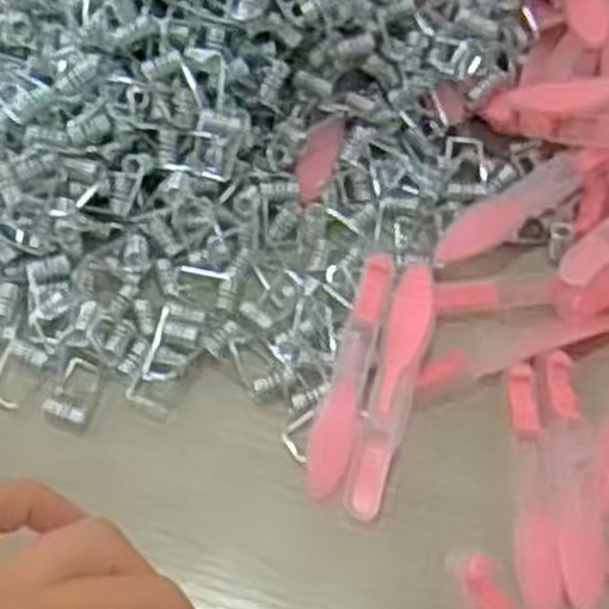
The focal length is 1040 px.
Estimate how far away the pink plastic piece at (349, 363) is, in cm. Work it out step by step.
Opposite edges: (379, 254), (318, 497)
True size ≈ 7.7 cm
Size in pixels = √((379 - 318)² + (497 - 254)²) = 251 px
Depth = focal length · true size / size in pixels = 1040 · 7.7 / 251 = 31.9 cm
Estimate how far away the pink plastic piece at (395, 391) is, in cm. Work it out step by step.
Opposite edges: (424, 265), (358, 520)
True size ≈ 8.0 cm
Size in pixels = √((424 - 358)² + (520 - 265)²) = 263 px
Depth = focal length · true size / size in pixels = 1040 · 8.0 / 263 = 31.6 cm
